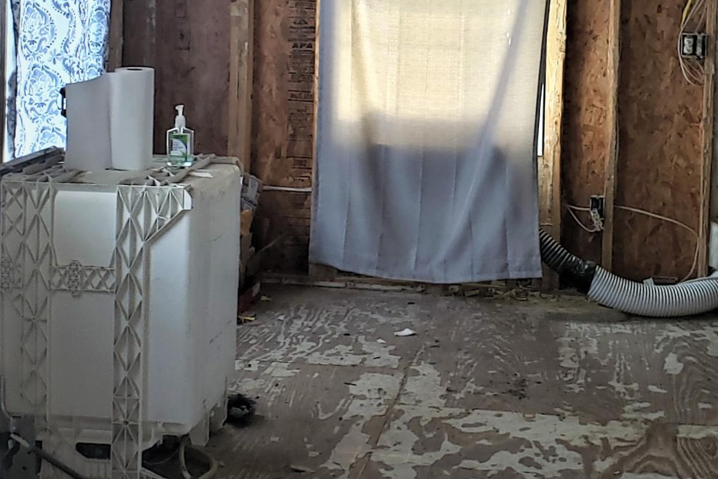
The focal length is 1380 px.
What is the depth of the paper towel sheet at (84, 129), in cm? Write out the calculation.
Endpoints: (86, 80), (88, 170)
Real size ~ 25.7 cm
Apparent size = sqrt((88 - 86)**2 + (170 - 80)**2) = 90 px
Distance from the camera = focal length * real size / apparent size = 1380 * 25.7 / 90 = 394.1 cm
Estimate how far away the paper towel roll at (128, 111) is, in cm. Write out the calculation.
Endpoints: (130, 67), (130, 170)
Real size ~ 29.4 cm
Apparent size = 170 - 67 = 103 px
Distance from the camera = focal length * real size / apparent size = 1380 * 29.4 / 103 = 393.9 cm
